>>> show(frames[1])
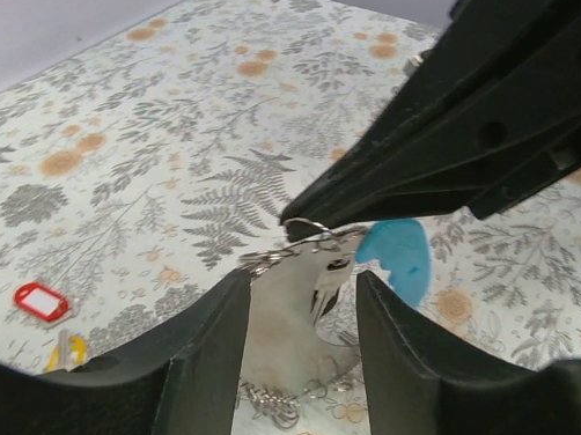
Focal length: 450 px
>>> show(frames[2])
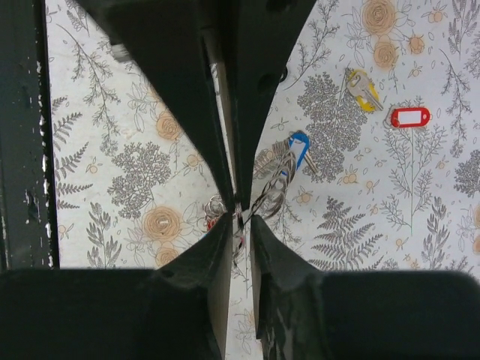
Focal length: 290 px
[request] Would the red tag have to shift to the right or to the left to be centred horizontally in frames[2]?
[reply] left
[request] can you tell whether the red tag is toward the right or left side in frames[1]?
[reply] left
